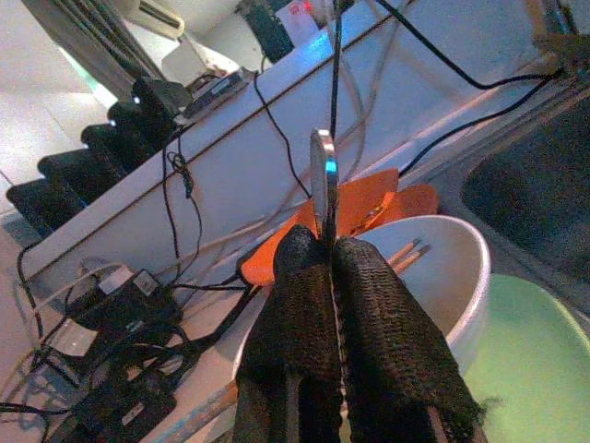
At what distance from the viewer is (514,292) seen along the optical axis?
0.223 m

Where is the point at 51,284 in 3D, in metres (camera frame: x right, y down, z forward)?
(-0.466, 0.119, 0.695)

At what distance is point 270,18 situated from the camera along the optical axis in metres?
0.573

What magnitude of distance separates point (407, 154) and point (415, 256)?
0.357 m

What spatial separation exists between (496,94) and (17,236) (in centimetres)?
88.0

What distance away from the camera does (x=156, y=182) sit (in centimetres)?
59.4

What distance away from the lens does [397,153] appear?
0.575m

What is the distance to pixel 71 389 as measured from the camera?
61.8cm

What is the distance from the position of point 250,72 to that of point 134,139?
25.7 cm

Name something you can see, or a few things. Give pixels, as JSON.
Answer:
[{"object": "thin metal utensil", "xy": [323, 176]}]

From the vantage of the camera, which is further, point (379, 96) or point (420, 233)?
point (379, 96)

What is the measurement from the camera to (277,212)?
1.966ft

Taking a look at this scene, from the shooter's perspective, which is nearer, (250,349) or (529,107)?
(250,349)

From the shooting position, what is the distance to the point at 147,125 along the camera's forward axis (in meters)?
0.633

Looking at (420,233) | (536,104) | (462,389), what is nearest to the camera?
(462,389)

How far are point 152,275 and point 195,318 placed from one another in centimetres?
11.2

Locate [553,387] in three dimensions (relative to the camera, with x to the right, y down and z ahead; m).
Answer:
(0.119, 0.077, 0.172)

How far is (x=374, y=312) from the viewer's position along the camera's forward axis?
0.065m
